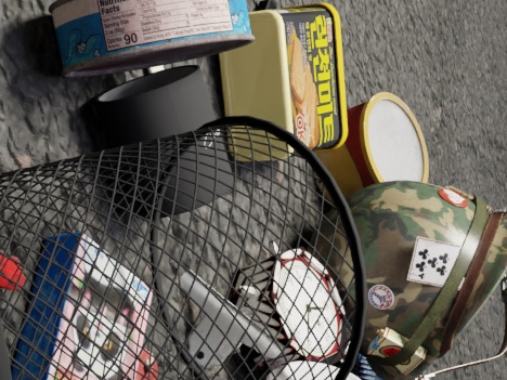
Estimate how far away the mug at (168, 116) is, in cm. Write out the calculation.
Edge pixels: (142, 76), (180, 213)
Physical span ≈ 10.4 cm
Apparent span = √((180 − 142)² + (213 − 76)²) = 142 px
Focal length ≈ 990 px
Distance from the camera = focal length × physical span / apparent span = 990 × 10.4 / 142 = 72.5 cm
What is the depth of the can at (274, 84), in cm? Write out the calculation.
Edge pixels: (311, 4), (311, 149)
Physical span ≈ 12.9 cm
Apparent span = 149 − 4 = 145 px
Distance from the camera = focal length × physical span / apparent span = 990 × 12.9 / 145 = 88.1 cm
